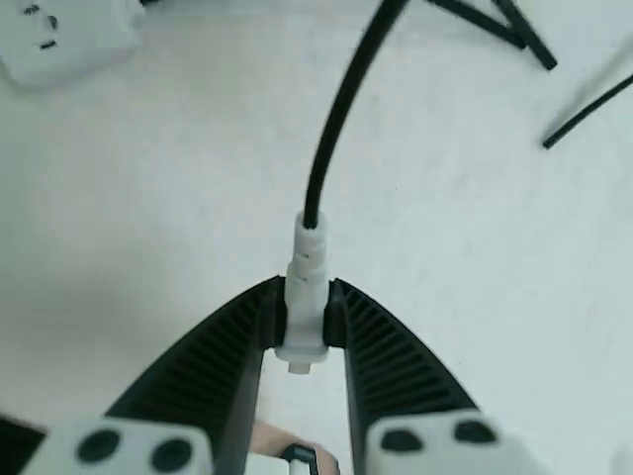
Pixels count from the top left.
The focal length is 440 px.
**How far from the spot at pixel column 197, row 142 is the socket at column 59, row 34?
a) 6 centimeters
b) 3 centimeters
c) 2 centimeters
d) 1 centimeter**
a

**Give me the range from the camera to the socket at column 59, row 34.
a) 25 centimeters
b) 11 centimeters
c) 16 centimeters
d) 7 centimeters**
c

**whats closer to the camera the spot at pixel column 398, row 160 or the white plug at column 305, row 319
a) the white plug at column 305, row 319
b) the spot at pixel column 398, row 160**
a

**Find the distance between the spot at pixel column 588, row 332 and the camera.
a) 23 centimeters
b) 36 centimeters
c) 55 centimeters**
a

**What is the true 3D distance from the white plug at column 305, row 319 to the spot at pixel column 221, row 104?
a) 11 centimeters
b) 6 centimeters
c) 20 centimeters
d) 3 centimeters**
a

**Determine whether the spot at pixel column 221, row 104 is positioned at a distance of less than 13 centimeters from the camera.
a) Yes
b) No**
b

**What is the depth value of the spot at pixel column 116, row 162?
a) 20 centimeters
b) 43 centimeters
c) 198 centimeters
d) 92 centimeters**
a

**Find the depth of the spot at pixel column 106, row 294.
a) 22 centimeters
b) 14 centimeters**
a

